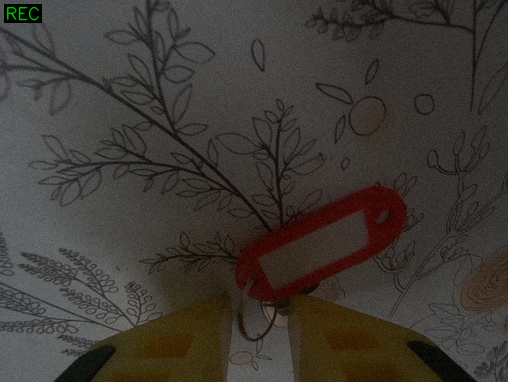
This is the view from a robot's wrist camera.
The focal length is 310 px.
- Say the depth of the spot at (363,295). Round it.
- 10 cm
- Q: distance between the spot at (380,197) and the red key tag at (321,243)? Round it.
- 2 cm
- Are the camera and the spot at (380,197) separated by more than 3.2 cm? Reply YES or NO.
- YES
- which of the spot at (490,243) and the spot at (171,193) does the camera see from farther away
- the spot at (490,243)
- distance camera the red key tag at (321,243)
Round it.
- 8 cm
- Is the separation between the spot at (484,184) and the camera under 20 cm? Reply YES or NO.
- YES
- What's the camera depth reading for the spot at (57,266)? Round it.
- 7 cm
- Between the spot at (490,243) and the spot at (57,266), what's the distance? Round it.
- 13 cm
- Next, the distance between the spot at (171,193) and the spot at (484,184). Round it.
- 9 cm
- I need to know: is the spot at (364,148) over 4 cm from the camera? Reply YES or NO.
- YES
